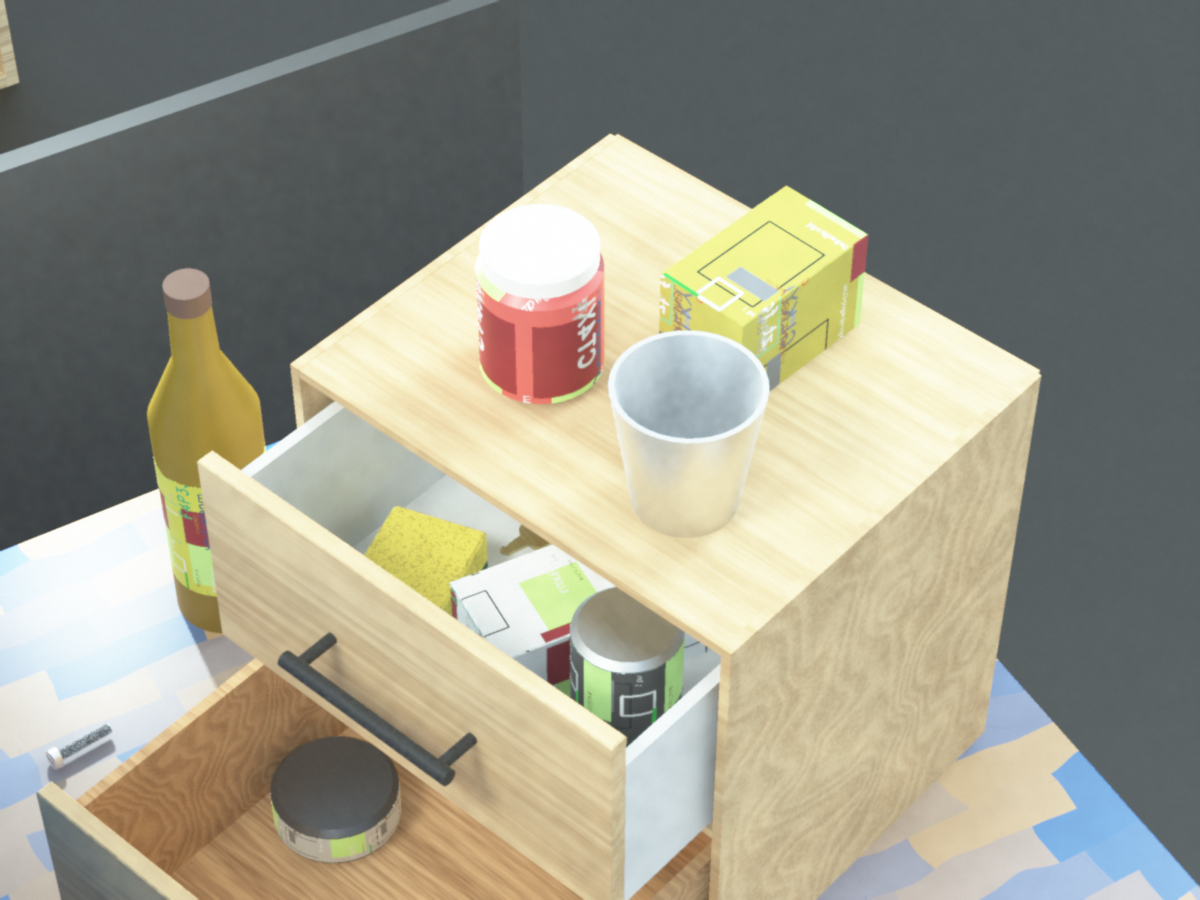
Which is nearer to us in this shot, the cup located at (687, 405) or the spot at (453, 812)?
The cup located at (687, 405).
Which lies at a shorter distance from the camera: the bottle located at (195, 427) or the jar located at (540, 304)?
The jar.
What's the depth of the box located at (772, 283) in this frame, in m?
1.63 metres.
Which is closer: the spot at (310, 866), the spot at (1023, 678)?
The spot at (310, 866).
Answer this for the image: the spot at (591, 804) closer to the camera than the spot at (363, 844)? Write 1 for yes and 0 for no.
1
